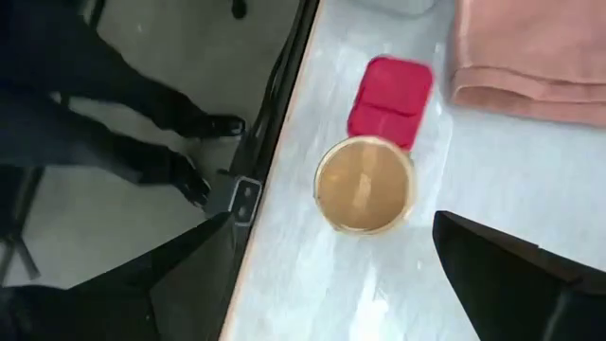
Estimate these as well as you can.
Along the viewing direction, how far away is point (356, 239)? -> 29 centimetres
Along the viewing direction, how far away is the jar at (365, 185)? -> 18 centimetres
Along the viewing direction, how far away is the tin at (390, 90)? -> 21 centimetres
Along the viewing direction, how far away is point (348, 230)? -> 18 centimetres
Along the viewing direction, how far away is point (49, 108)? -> 57 centimetres
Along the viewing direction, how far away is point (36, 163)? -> 60 centimetres
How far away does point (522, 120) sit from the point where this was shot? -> 27 centimetres
